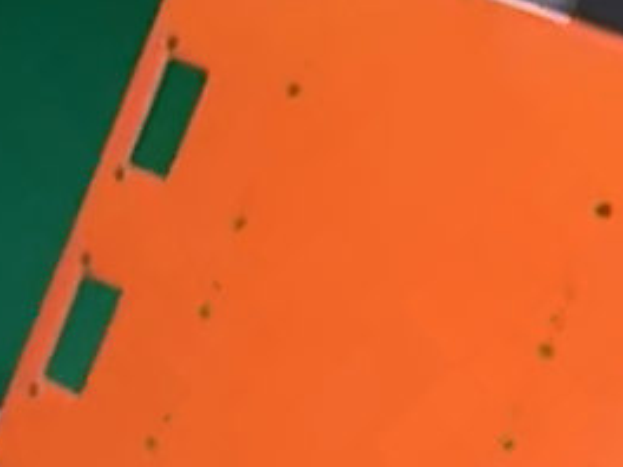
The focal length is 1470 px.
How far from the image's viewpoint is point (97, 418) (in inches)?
14.61

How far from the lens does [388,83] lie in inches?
14.42

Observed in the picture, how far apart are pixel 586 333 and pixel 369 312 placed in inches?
2.03

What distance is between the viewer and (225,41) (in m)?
0.371

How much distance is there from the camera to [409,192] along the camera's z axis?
0.366 m

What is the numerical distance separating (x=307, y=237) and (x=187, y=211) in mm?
31

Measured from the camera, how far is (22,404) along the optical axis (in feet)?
1.224

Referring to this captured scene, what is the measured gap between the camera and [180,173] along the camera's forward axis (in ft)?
1.208

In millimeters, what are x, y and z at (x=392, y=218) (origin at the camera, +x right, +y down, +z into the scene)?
(20, -4, 366)

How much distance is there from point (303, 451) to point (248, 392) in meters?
0.020

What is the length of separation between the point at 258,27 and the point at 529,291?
93mm

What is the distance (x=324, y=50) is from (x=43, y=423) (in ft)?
0.388

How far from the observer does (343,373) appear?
36.6 cm

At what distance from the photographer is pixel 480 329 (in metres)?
0.363

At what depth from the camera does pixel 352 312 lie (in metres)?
0.367

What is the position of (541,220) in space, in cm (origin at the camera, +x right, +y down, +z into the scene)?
(5.5, -0.3, 36.0)

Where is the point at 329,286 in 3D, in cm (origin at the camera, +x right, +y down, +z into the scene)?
(0.4, 1.3, 36.8)

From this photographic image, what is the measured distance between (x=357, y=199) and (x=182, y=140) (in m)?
0.047
